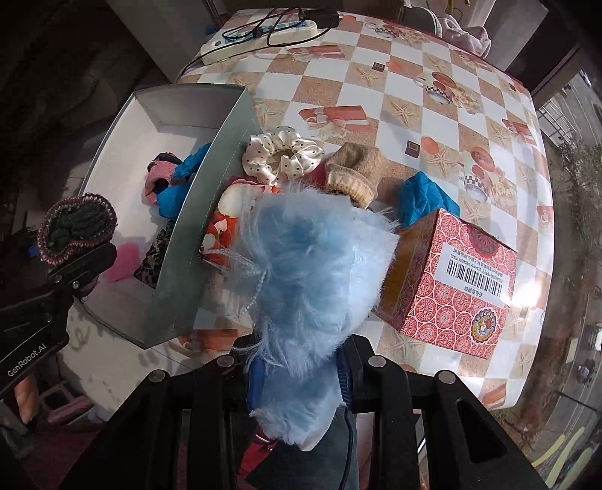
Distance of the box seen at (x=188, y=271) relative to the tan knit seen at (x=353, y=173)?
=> ~19.3 cm
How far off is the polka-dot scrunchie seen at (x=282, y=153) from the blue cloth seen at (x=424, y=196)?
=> ~16.9 cm
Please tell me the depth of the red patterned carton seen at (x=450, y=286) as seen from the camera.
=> ~11.2 cm
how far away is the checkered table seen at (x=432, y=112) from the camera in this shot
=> ~27.2 cm
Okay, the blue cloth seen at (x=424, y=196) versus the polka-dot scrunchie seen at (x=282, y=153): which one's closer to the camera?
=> The blue cloth
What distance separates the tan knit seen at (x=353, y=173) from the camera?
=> ~21.2 cm
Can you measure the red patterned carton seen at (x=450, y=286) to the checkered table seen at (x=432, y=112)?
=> ~31.6 cm
